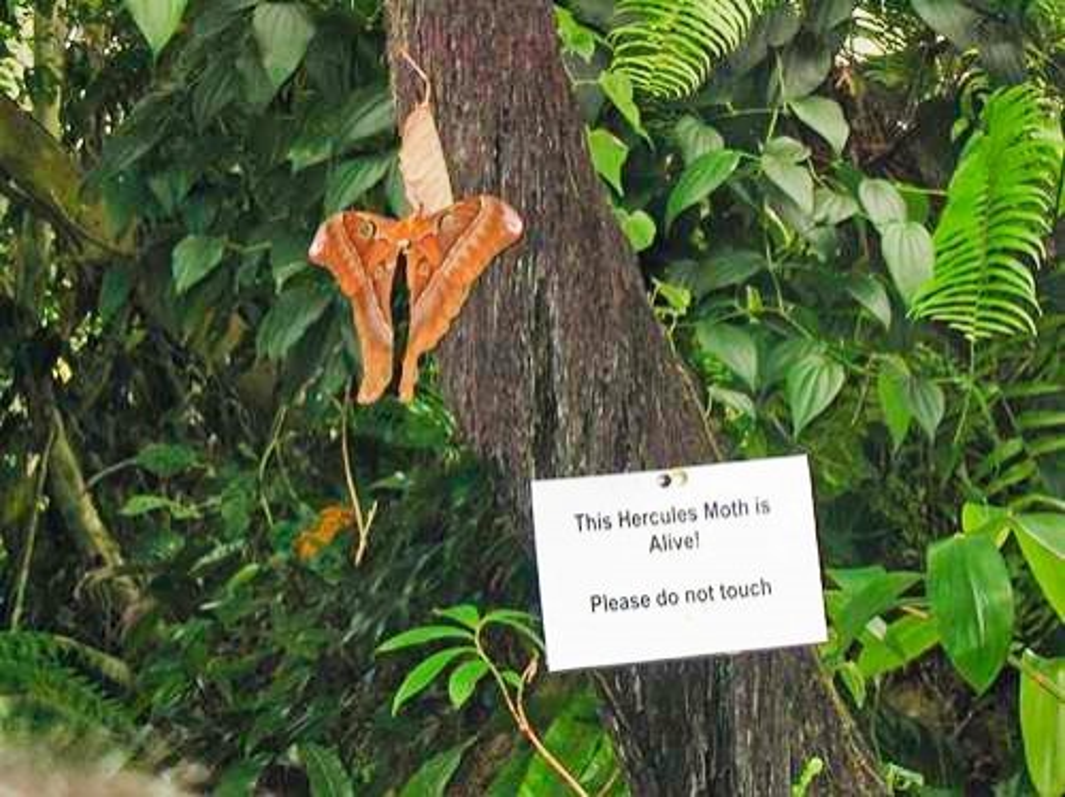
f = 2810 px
Operator: Which of these two is the bigger thing: the white paper card near 678,563, the green leaf near 972,606?
Robot: white paper card
Operator: How wide is the green leaf near 972,606, so I know how far to open the claw, in feet? Number only.
Robot: 0.2
Operator: How far into the scene is the green leaf near 972,606, counting from the camera, in feet? Number only.
Robot: 7.4
Operator: what is distance of the white paper card near 678,563 to the camera
Answer in feet. Number only.
Robot: 6.8
